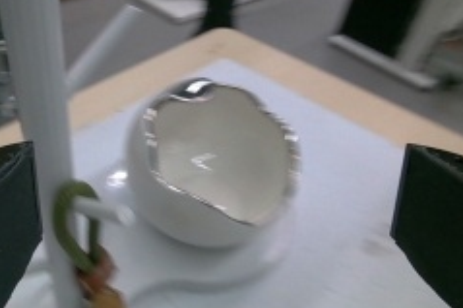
If every pixel's y were replaced by height minus y, which side would the keychain land on, right or left? Answer: Left
In a left-right mirrored copy of this photo, which side shows the keychain, left or right? Answer: Right
